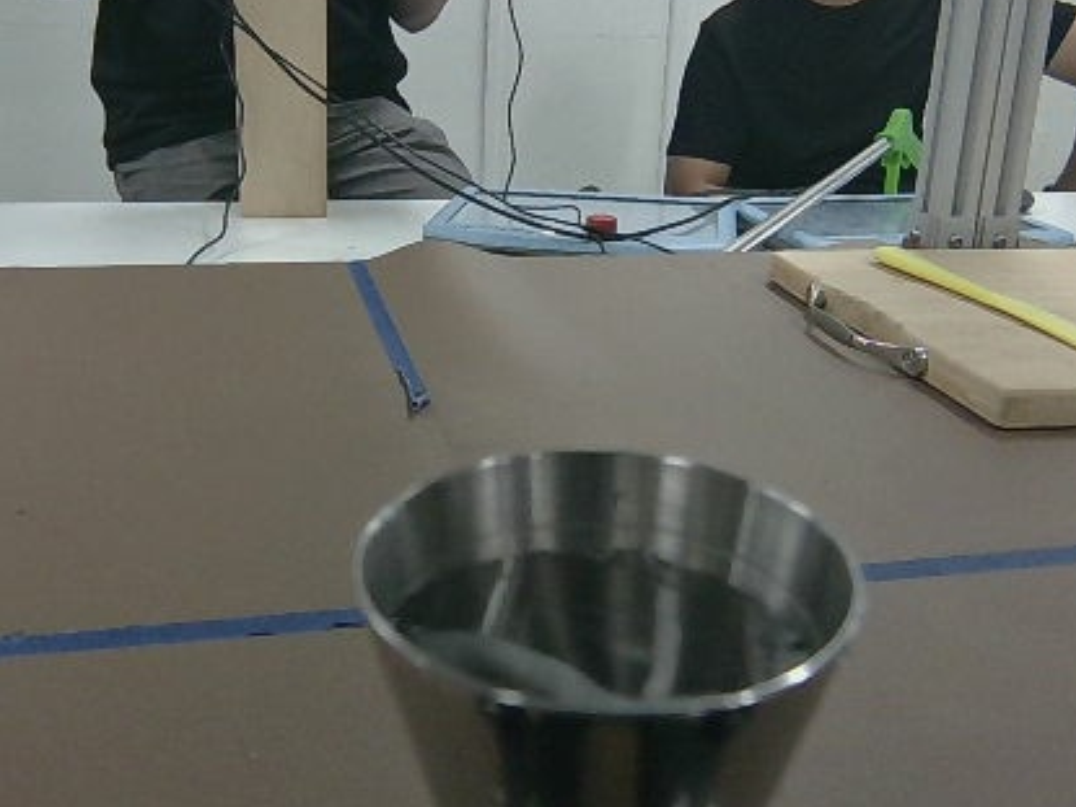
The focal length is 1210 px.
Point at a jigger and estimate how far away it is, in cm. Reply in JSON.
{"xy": [610, 631], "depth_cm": 14.3}
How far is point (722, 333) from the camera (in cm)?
60.9
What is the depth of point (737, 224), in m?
1.250
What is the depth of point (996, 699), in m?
0.313
